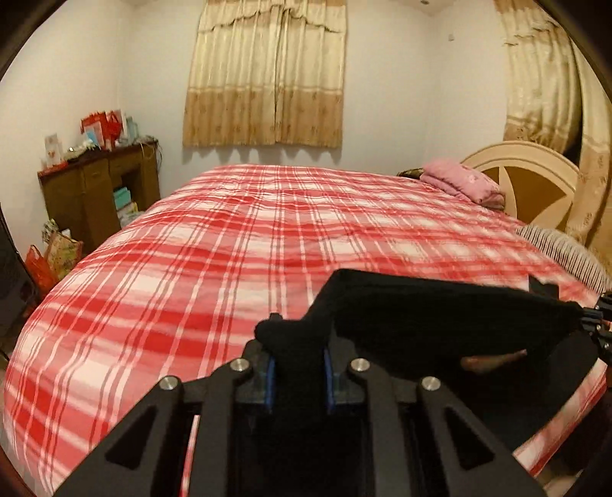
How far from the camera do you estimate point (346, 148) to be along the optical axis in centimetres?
211.5

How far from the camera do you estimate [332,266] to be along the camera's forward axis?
40.8cm

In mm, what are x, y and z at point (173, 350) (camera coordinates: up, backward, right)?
(-95, -209, -132)

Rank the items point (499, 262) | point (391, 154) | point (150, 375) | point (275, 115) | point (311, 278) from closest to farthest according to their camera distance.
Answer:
point (150, 375) < point (311, 278) < point (499, 262) < point (275, 115) < point (391, 154)

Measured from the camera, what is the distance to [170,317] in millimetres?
248

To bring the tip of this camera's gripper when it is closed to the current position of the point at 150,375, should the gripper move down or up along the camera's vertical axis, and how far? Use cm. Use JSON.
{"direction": "down", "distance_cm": 7.7}

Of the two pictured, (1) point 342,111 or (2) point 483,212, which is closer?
(2) point 483,212

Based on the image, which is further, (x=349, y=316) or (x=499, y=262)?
(x=499, y=262)

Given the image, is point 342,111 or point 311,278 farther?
point 342,111

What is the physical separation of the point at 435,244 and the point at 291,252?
382mm

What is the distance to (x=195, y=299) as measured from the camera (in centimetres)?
28.6

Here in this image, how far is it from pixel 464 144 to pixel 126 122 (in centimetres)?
318.0

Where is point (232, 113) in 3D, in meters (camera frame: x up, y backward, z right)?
(1.365, -1.800, -0.617)

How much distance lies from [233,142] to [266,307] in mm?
2105

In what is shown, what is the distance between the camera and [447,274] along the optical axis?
414 mm

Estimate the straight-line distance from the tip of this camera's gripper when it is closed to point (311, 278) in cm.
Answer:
24.3

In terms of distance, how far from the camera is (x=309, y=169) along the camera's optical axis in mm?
1256

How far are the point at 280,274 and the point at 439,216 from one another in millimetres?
693

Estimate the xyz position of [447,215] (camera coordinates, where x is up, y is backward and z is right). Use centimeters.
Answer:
(17.8, -78.8, 59.0)

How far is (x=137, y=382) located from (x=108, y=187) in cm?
176.4

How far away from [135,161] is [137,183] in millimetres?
231

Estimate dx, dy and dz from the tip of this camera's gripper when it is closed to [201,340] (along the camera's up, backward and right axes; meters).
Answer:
(-0.053, -0.102, -0.108)

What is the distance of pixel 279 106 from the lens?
1789 millimetres

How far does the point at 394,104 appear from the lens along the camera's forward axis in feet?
6.11

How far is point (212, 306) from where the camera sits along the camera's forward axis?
0.28 meters

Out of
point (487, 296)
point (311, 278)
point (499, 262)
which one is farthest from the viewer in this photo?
point (499, 262)

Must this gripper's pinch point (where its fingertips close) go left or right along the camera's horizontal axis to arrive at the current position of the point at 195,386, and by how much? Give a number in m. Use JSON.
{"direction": "left", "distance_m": 0.034}
